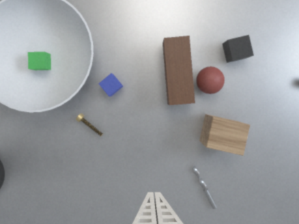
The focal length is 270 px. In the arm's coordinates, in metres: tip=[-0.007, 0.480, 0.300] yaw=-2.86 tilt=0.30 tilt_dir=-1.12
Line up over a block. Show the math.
Block: at (110, 85)
Spot straight below the gripper: (151, 131)
Gap right in the picture ≈ -0.066 m
Gap up in the picture ≈ 0.081 m
Picture right, in the arm's axes = (cos(yaw), sin(yaw)) = (cos(-2.86), sin(-2.86)) = (-0.961, -0.278)
Picture up, in the arm's axes = (-sin(yaw), cos(yaw)) = (0.278, -0.961)
Move = gap right * picture right + gap up * picture up = -0.066 * (-0.961, -0.278) + 0.081 * (0.278, -0.961) = (0.086, -0.059) m
Target = tip + move = (-0.007, 0.480) + (0.086, -0.059) = (0.079, 0.421) m
Distance to move = sqrt(0.086^2 + (-0.059)^2) = 0.104 m
Lined up already (within 0.02 m)? 0.104 >= 0.02, so no
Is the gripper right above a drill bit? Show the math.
Drill bit: at (204, 187)
Spot straight below the gripper: (151, 131)
Gap right in the picture ≈ 0.089 m
Gap up in the picture ≈ -0.095 m
Picture right, in the arm's axes = (cos(yaw), sin(yaw)) = (cos(-2.86), sin(-2.86)) = (-0.961, -0.278)
Picture up, in the arm's axes = (-sin(yaw), cos(yaw)) = (0.278, -0.961)
Move = gap right * picture right + gap up * picture up = 0.089 * (-0.961, -0.278) + (-0.095) * (0.278, -0.961) = (-0.112, 0.067) m
Target = tip + move = (-0.007, 0.480) + (-0.112, 0.067) = (-0.119, 0.547) m
Distance to move = sqrt((-0.112)^2 + 0.067^2) = 0.131 m
Lined up (within 0.02 m)? 0.131 >= 0.02, so no
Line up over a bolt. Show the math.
Bolt: at (88, 124)
Spot straight below the gripper: (151, 131)
Gap right in the picture ≈ -0.108 m
Gap up in the picture ≈ 0.014 m
Picture right, in the arm's axes = (cos(yaw), sin(yaw)) = (cos(-2.86), sin(-2.86)) = (-0.961, -0.278)
Picture up, in the arm's axes = (-sin(yaw), cos(yaw)) = (0.278, -0.961)
Move = gap right * picture right + gap up * picture up = -0.108 * (-0.961, -0.278) + 0.014 * (0.278, -0.961) = (0.108, 0.017) m
Target = tip + move = (-0.007, 0.480) + (0.108, 0.017) = (0.101, 0.497) m
Distance to move = sqrt(0.108^2 + 0.017^2) = 0.109 m
Lined up already (within 0.02 m)? 0.109 >= 0.02, so no
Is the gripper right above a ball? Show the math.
Ball: at (210, 80)
Spot straight below the gripper: (151, 131)
Gap right in the picture ≈ 0.093 m
Gap up in the picture ≈ 0.085 m
Picture right, in the arm's axes = (cos(yaw), sin(yaw)) = (cos(-2.86), sin(-2.86)) = (-0.961, -0.278)
Picture up, in the arm's axes = (-sin(yaw), cos(yaw)) = (0.278, -0.961)
Move = gap right * picture right + gap up * picture up = 0.093 * (-0.961, -0.278) + 0.085 * (0.278, -0.961) = (-0.066, -0.108) m
Target = tip + move = (-0.007, 0.480) + (-0.066, -0.108) = (-0.073, 0.372) m
Distance to move = sqrt((-0.066)^2 + (-0.108)^2) = 0.127 m
Lined up (within 0.02 m)? 0.127 >= 0.02, so no
